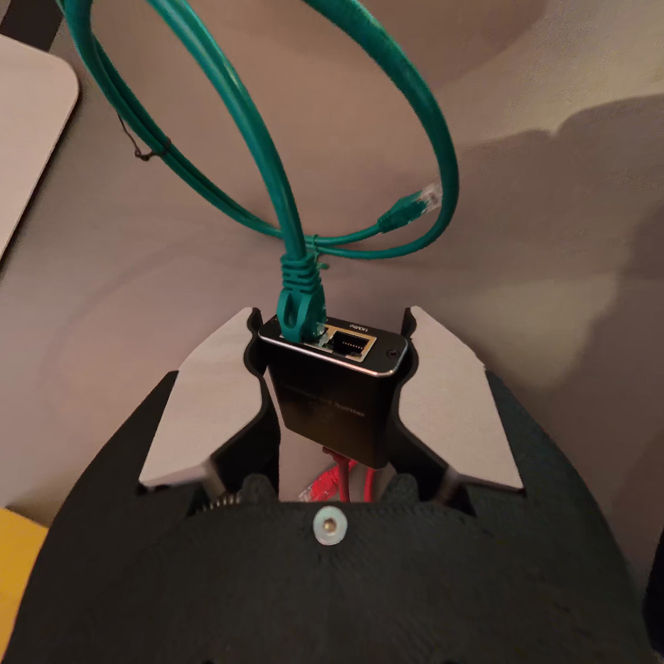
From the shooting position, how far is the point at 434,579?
0.043 meters

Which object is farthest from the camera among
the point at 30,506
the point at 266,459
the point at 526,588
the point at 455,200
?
the point at 30,506

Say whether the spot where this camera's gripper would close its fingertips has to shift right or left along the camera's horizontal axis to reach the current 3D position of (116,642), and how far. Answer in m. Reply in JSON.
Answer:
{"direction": "left", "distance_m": 0.029}

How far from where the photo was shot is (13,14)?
0.233 m

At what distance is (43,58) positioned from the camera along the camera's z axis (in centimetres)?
22.6

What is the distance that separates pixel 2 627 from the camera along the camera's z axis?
142mm

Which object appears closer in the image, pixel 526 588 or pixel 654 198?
pixel 526 588

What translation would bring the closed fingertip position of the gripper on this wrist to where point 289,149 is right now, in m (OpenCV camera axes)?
(-0.034, -0.135, 0.080)

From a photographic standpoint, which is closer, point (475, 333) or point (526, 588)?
point (526, 588)

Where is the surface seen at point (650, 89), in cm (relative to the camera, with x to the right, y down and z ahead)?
(24.9, -19.0, 21.8)

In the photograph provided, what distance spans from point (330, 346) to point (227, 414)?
0.039 metres

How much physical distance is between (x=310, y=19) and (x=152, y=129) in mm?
220

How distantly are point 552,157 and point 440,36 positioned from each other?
0.435 feet

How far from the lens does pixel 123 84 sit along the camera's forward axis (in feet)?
0.311

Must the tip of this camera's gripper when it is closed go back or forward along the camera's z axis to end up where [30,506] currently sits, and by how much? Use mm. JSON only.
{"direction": "forward", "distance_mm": 69}

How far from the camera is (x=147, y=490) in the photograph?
5.8 cm

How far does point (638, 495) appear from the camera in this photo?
0.666 feet

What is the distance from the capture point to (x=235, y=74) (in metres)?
0.061

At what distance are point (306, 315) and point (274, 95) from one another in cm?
23.4

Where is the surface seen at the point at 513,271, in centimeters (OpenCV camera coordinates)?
(13.9, -4.6, 21.4)

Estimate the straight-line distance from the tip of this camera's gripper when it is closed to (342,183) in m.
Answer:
0.132

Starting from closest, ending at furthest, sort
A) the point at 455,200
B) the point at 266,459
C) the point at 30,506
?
the point at 266,459, the point at 455,200, the point at 30,506

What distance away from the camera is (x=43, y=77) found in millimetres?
225

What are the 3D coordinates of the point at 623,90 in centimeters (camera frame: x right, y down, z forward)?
(22.8, -18.9, 21.8)

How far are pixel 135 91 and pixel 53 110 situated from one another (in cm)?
6.6

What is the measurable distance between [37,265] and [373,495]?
0.318 m

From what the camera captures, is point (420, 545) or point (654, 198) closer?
point (420, 545)
